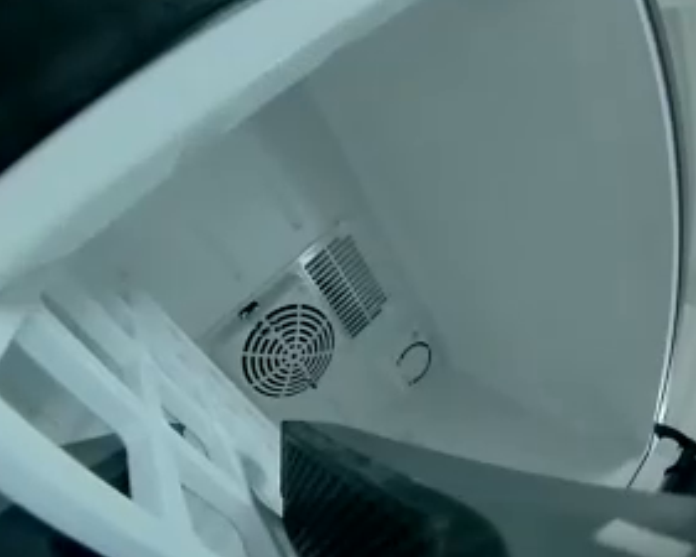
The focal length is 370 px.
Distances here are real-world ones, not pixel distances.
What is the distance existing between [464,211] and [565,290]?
3.14 inches

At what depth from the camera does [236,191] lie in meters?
0.247

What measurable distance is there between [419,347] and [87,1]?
39.0 cm

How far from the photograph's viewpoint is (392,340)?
367mm

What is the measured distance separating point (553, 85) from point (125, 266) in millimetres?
256

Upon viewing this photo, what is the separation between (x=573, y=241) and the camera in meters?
0.205

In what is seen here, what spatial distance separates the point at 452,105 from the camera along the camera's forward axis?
19.3 cm

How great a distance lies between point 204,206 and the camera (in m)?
0.236

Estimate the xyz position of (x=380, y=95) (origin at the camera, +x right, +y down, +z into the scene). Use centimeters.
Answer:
(2.4, -11.1, 22.1)

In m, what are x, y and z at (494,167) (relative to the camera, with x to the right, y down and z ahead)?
(0.082, -0.059, 0.207)

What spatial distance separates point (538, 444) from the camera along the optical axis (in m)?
0.327

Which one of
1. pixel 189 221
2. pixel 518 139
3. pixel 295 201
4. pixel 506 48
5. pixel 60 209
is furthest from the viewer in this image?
pixel 295 201

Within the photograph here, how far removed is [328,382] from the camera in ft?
1.095

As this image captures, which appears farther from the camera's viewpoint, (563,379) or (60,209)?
(563,379)

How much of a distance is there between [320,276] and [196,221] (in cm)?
11.0

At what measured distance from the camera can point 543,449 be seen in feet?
1.055

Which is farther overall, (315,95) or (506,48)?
(315,95)

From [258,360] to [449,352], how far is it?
215 mm

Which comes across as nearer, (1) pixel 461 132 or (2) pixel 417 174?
(1) pixel 461 132

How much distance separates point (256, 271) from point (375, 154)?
0.121 m

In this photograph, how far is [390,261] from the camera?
34.1 cm

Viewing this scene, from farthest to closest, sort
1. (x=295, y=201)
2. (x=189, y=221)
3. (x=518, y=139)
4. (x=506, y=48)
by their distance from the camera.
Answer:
(x=295, y=201), (x=189, y=221), (x=518, y=139), (x=506, y=48)

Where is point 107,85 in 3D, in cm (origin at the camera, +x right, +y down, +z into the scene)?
(-2.5, -2.1, 3.1)
